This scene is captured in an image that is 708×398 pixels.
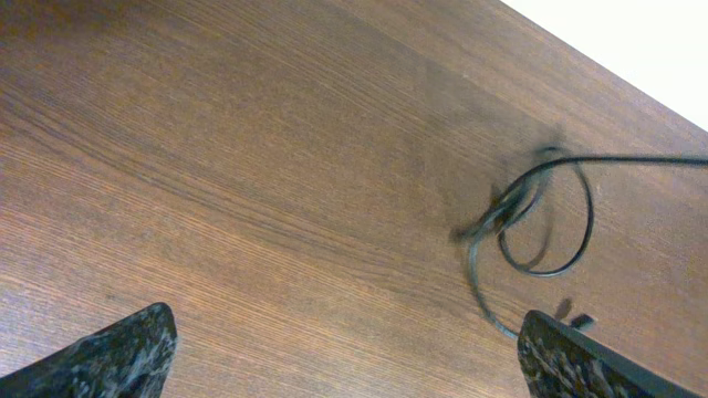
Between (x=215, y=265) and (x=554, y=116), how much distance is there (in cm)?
45.7

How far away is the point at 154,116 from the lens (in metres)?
0.324

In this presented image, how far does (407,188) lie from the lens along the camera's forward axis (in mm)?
389

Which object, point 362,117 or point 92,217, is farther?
point 362,117

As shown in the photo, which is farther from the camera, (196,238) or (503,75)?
(503,75)

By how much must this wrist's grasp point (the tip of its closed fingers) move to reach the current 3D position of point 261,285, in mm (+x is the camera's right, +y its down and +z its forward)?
(-83, 44, 228)

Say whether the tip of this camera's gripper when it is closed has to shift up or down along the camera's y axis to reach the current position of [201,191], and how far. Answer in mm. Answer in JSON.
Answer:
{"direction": "up", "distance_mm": 41}

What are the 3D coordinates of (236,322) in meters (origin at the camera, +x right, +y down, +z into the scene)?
(-0.103, 0.106, 0.311)

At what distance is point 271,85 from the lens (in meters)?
0.365

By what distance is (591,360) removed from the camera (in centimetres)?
7.0

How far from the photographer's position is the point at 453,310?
0.377 m

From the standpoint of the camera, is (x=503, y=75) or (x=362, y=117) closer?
(x=362, y=117)

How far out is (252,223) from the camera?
33.2cm

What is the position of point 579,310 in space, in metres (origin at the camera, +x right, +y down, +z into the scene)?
(0.269, 0.132, 0.427)

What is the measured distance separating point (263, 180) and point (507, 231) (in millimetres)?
280

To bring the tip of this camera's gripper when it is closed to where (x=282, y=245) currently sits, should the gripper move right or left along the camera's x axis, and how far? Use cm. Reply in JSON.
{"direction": "left", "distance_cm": 6.7}

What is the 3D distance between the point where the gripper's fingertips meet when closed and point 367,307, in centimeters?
26.4

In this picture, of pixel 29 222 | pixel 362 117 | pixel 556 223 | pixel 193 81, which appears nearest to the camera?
pixel 29 222

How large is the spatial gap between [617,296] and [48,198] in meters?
0.616

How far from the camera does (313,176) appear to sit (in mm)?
359

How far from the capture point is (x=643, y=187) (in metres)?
0.506

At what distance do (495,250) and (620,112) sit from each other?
0.318m

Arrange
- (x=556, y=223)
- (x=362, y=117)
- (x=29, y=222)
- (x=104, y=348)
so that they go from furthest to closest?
1. (x=556, y=223)
2. (x=362, y=117)
3. (x=29, y=222)
4. (x=104, y=348)

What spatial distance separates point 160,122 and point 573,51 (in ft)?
1.808

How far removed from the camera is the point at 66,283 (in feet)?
0.915

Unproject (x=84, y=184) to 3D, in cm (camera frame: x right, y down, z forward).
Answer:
(-22.5, -1.3, 29.6)

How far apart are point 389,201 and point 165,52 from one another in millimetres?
263
